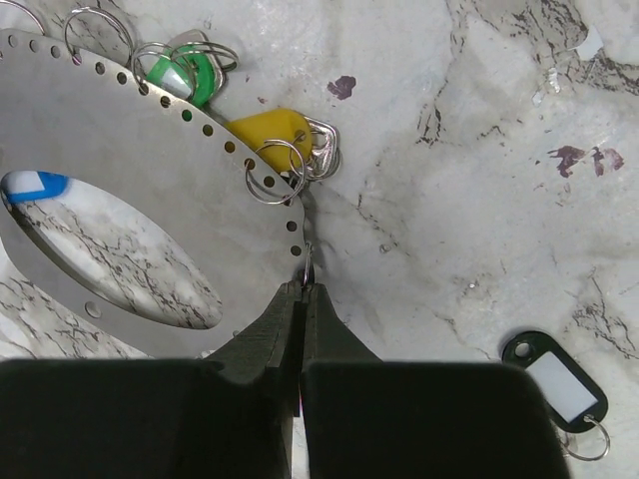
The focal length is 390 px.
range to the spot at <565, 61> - 12.0cm
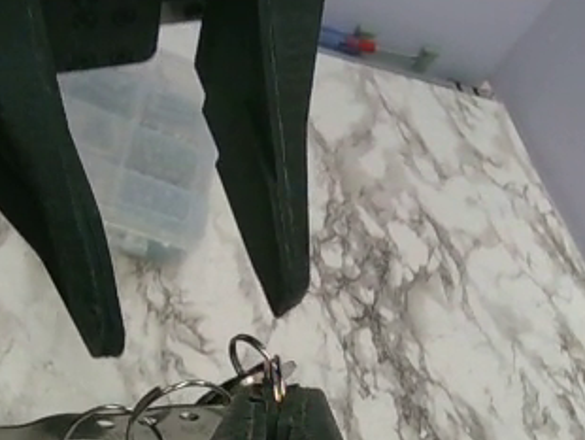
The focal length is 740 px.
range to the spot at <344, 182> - 72.7cm
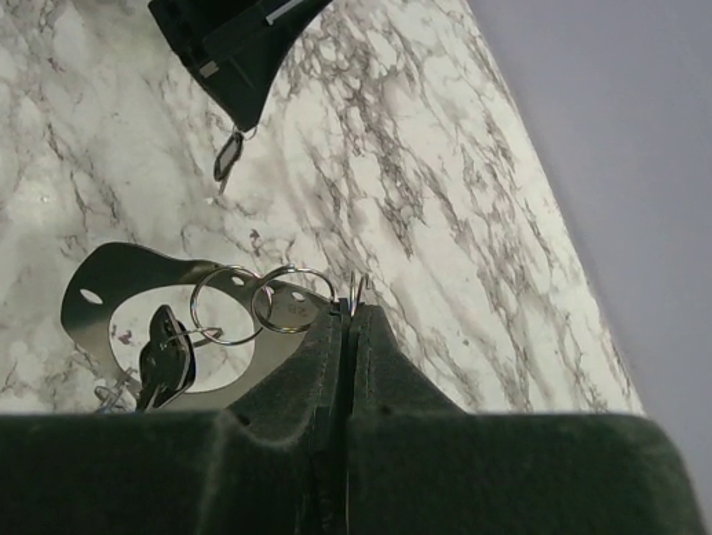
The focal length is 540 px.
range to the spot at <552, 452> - 3.1cm
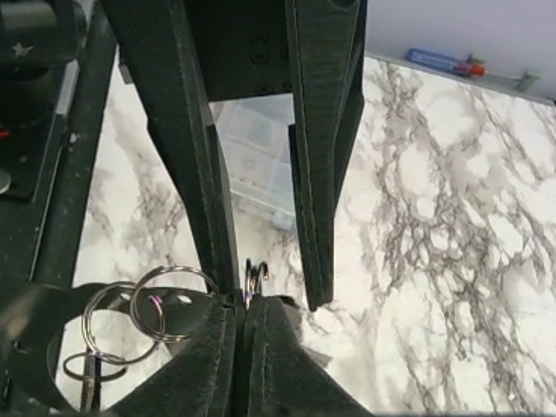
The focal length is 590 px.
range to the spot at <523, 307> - 61.1cm
